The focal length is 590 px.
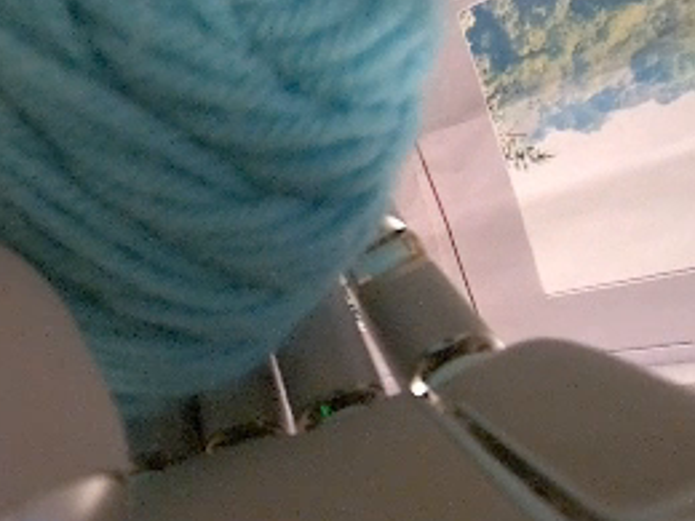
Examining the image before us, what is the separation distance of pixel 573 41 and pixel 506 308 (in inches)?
6.80

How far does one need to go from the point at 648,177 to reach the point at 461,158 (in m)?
0.10

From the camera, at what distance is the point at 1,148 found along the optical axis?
62 mm

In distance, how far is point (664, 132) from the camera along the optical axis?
431 mm

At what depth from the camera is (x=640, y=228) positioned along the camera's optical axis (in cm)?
45.9

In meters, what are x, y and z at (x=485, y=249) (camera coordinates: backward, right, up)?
(-0.484, 0.088, 0.006)

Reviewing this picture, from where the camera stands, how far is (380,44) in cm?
8.6

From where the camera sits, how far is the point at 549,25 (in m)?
0.41

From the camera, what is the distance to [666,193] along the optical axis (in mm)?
446

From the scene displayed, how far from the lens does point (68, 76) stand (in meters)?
0.06

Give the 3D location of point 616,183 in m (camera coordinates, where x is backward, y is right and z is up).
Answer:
(-0.448, 0.152, 0.042)

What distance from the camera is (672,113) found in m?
0.42

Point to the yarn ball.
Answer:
(108, 73)
